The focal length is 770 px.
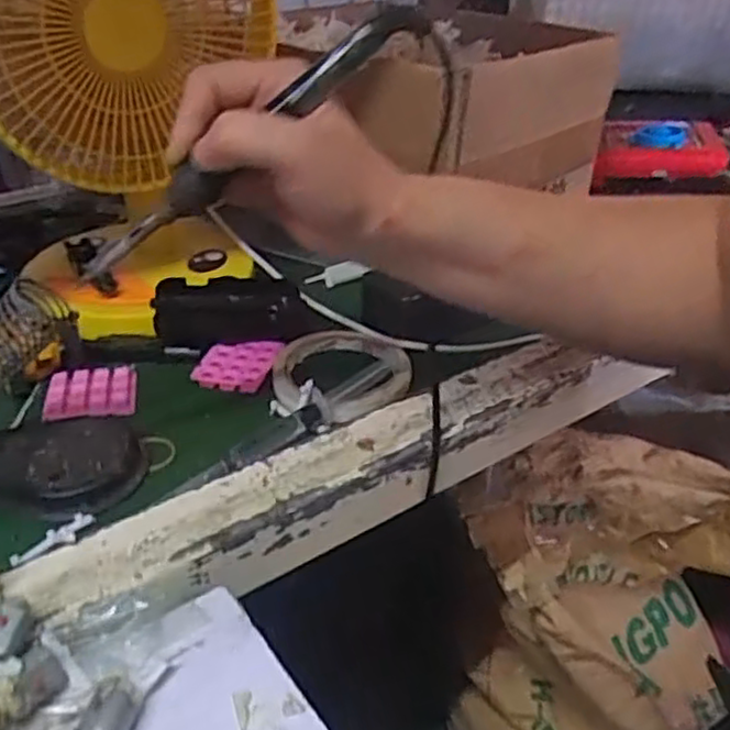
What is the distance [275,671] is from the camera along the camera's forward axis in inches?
13.60

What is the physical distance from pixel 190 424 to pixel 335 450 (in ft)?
0.331

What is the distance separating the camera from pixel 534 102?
0.610 metres

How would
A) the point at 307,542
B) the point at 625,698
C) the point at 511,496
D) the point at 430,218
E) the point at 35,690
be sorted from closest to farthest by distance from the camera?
the point at 35,690 → the point at 430,218 → the point at 307,542 → the point at 511,496 → the point at 625,698

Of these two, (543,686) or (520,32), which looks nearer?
(520,32)

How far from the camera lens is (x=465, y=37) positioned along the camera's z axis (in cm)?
78.6

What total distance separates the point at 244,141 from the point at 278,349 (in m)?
0.252

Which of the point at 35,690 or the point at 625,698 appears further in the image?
the point at 625,698

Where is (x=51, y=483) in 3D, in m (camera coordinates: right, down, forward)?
(-0.175, 0.066, 0.420)

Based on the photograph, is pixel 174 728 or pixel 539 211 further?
pixel 539 211

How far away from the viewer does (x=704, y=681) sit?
965 mm

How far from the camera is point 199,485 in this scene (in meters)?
0.429

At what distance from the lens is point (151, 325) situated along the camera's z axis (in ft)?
1.871

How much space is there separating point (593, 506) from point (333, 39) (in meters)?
0.534

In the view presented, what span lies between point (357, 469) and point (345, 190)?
0.168 metres

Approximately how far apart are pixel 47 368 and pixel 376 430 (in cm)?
23.0

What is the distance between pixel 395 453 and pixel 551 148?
0.346 m

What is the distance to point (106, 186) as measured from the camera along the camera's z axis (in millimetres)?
531

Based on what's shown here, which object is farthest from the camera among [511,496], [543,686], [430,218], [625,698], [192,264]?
[543,686]

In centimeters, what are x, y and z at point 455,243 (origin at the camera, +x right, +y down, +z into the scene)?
(4.4, -6.0, 37.9)

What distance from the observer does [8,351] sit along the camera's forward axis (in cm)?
49.9

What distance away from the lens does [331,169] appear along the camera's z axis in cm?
33.6

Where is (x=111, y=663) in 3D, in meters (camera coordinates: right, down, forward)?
(-0.113, 0.133, 0.341)
